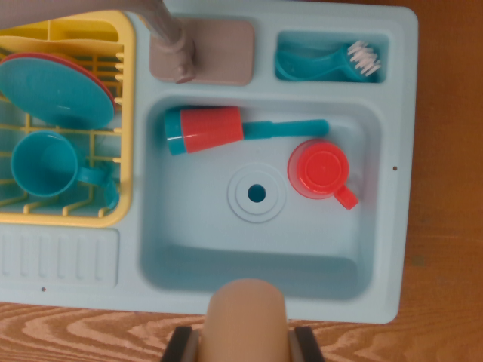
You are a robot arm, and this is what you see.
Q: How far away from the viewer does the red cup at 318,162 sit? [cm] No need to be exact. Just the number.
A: 41
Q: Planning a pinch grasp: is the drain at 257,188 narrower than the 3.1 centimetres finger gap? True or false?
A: false
